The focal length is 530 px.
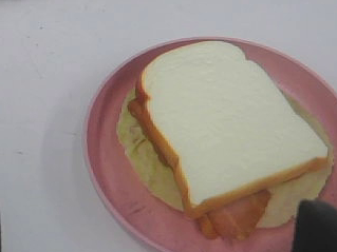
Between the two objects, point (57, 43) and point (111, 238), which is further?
point (57, 43)

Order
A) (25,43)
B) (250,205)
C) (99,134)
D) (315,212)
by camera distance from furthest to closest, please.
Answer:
(25,43)
(99,134)
(250,205)
(315,212)

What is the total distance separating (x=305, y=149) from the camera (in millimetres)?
366

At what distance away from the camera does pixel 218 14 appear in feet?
1.729

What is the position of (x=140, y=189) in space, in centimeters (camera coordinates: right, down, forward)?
(-2.0, 4.7, 39.1)

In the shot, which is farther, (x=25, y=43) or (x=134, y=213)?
(x=25, y=43)

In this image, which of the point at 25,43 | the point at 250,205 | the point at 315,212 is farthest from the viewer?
the point at 25,43

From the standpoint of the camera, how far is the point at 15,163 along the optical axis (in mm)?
407

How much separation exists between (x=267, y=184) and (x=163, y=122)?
3.24 inches

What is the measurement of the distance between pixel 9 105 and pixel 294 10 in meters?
0.296

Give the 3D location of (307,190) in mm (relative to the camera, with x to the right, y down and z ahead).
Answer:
(99, 46, 385)

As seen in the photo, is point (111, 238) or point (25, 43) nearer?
point (111, 238)

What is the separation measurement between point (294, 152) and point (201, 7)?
22.4cm

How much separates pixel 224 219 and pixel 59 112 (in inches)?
6.70

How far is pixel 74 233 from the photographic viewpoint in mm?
375

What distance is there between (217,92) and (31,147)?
6.01 inches

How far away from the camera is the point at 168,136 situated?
36.6 centimetres

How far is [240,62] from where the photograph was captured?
412mm

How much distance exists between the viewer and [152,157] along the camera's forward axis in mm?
386

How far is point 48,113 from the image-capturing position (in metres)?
0.437

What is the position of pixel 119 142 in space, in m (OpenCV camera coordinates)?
(-0.037, 0.013, 0.403)

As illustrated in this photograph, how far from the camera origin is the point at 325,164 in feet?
1.224

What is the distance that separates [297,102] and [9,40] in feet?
0.872
